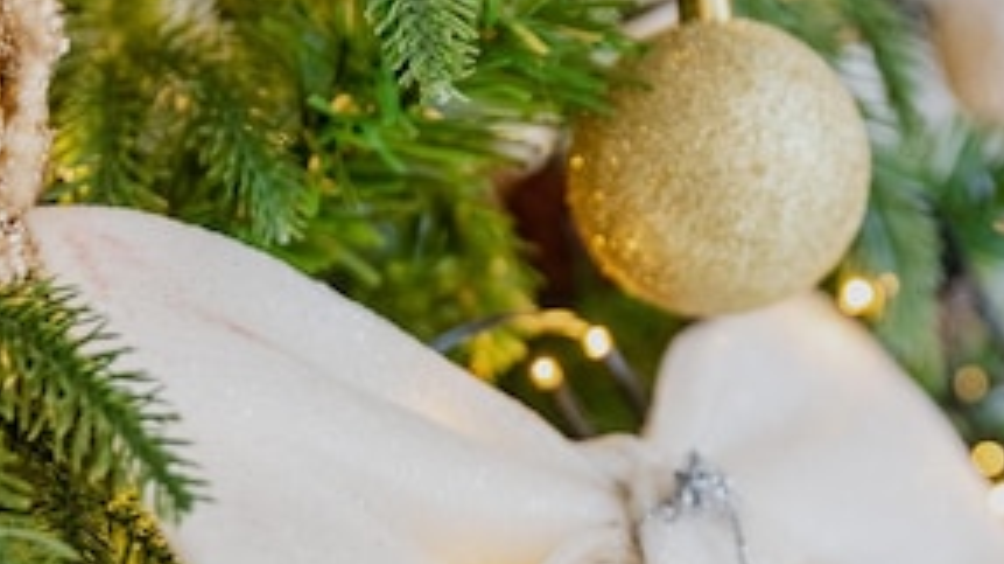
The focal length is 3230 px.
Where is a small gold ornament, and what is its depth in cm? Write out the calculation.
Location: (722, 166)
Edges: (662, 306), (774, 29)
Apparent span = √((774 − 662)² + (306 − 29)²) = 299 px
Actual span ≈ 6.1 cm
Distance = focal length × actual span ÷ apparent span = 3230 × 6.1 ÷ 299 = 65.9 cm
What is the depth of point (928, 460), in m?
0.727
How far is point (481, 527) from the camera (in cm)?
62.4
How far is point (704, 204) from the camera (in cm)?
65.7
